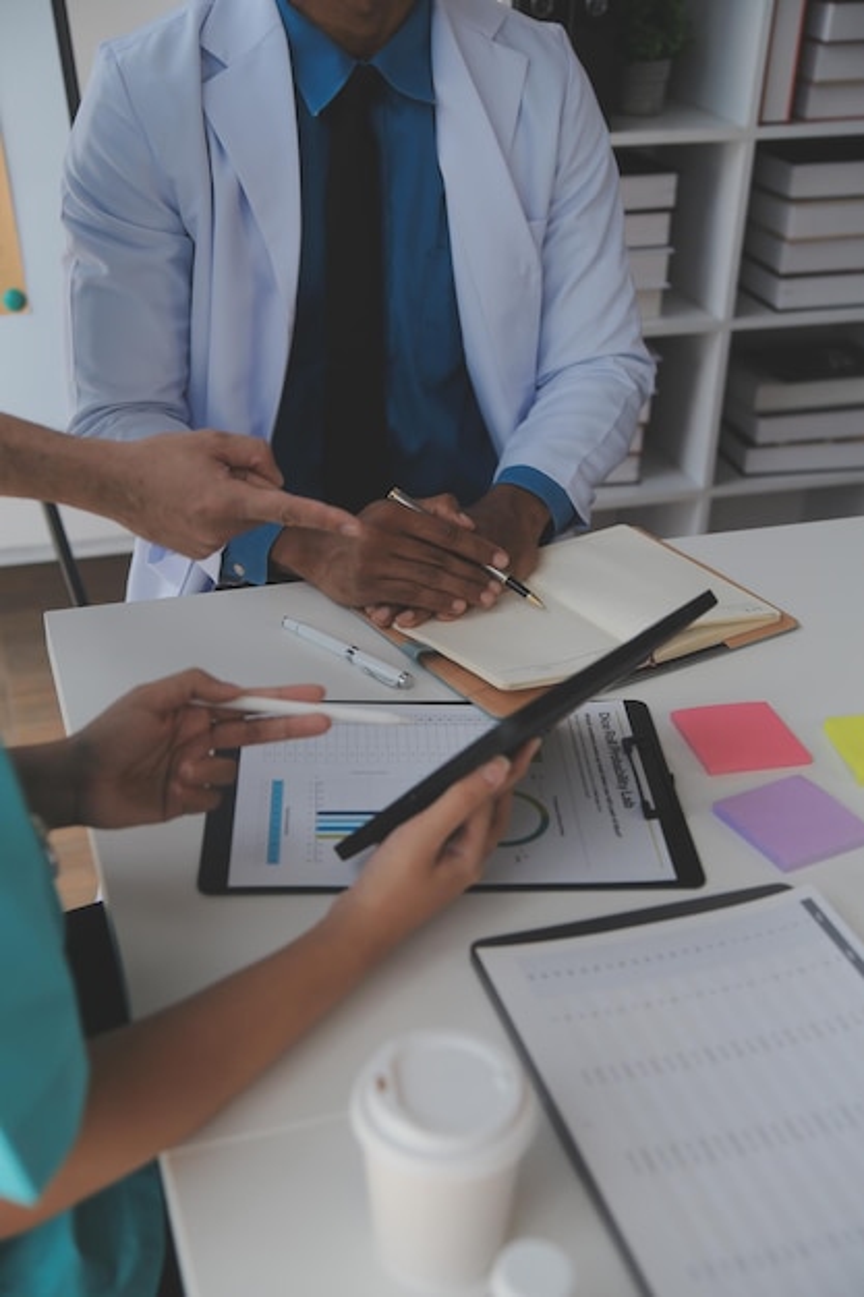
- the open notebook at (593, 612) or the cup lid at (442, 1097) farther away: the open notebook
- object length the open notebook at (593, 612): 29.7 centimetres
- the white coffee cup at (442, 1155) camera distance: 89.3 centimetres
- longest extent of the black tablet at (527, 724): 26.7 centimetres
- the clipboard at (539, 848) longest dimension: 30.6 centimetres
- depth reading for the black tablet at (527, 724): 111.7 centimetres
